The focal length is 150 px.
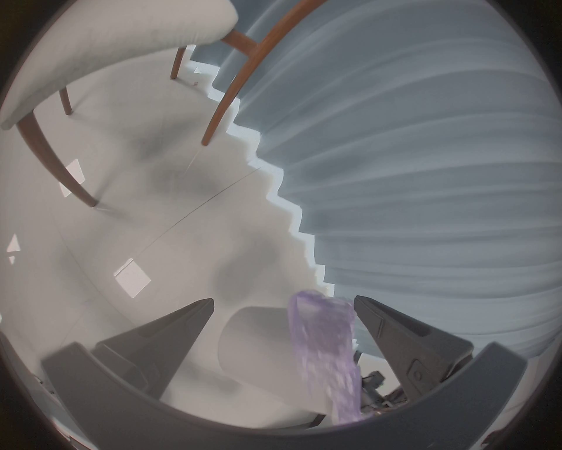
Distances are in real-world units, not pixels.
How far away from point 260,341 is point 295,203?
0.690 metres

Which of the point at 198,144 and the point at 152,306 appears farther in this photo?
the point at 198,144

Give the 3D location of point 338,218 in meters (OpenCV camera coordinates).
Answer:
(0.246, -0.026, 0.624)

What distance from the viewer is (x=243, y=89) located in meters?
0.492

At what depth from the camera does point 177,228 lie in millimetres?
431

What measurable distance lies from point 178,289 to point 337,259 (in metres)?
0.709

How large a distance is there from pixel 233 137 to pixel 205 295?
62.9cm

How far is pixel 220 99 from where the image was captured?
1.695 ft

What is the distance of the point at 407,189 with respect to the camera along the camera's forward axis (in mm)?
397

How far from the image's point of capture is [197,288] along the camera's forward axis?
1.506ft

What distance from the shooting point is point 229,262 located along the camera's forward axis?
547mm

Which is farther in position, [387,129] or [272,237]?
[272,237]

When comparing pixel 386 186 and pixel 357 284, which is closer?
pixel 386 186

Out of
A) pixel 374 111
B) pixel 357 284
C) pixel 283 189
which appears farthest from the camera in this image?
pixel 357 284

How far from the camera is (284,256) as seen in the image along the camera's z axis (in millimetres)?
740

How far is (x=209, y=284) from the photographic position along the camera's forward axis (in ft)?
1.605

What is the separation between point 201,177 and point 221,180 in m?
0.074

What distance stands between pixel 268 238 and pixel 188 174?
41.4 cm

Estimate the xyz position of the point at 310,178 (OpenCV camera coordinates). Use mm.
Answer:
(112, -173, 552)

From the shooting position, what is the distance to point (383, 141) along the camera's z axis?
1.233ft

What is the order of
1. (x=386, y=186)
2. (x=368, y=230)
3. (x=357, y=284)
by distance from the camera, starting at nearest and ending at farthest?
(x=386, y=186)
(x=368, y=230)
(x=357, y=284)

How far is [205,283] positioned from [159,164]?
1.409 feet

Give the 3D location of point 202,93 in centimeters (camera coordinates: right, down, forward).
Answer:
(-32.5, -54.8, 46.6)
